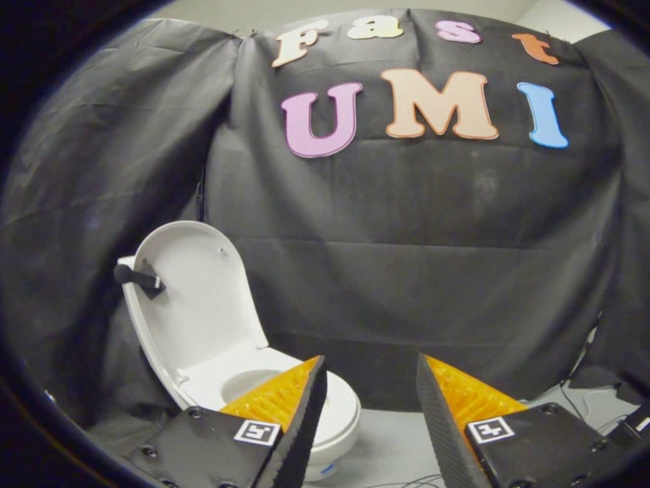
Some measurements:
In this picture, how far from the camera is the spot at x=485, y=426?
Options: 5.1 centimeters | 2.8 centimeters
5.1 centimeters
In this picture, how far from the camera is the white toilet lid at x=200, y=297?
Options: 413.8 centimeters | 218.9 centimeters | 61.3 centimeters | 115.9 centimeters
61.3 centimeters
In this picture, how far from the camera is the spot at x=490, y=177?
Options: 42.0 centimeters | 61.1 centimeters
61.1 centimeters
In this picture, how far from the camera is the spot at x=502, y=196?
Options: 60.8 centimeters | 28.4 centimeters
60.8 centimeters
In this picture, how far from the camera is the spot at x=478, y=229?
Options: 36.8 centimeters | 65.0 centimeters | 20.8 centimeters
65.0 centimeters
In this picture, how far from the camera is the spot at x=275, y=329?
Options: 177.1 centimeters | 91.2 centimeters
91.2 centimeters
